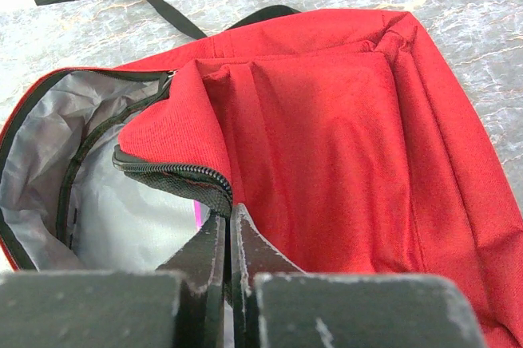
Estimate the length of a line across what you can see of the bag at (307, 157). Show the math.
Actual size: about 42.4 cm
Opposite edges: (18, 103), (513, 197)
Apparent size = sqrt((513 - 18)^2 + (197 - 103)^2) = 504 px
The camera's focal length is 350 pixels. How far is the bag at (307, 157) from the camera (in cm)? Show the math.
Distance = focal length * actual size / apparent size = 350 * 42.4 / 504 = 29.4 cm
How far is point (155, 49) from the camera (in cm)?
41.8
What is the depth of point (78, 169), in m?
0.39
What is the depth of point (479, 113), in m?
0.33
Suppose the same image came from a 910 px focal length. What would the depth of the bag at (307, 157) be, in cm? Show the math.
Distance = focal length * actual size / apparent size = 910 * 42.4 / 504 = 76.6 cm
